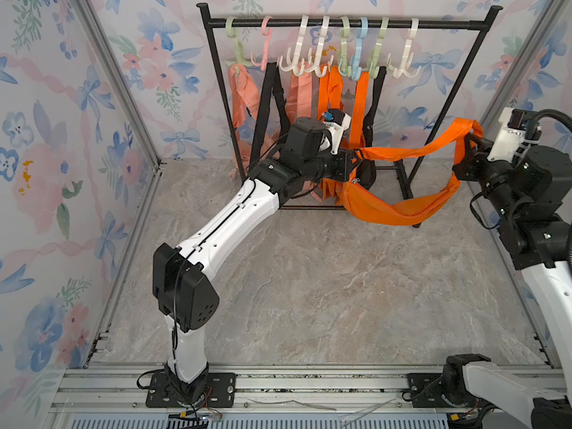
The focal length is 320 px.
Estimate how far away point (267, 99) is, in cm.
79.9
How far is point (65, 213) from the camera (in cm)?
77.1
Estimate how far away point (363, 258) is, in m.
0.985
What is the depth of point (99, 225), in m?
0.920
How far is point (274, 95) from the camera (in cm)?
87.4
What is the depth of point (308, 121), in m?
0.608
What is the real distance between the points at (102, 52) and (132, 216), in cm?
53.2
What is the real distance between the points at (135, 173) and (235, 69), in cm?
59.4
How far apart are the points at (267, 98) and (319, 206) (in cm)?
43.3
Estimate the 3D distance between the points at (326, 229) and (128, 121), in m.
0.750
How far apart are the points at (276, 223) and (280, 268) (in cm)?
16.2
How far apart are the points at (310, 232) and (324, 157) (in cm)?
43.1
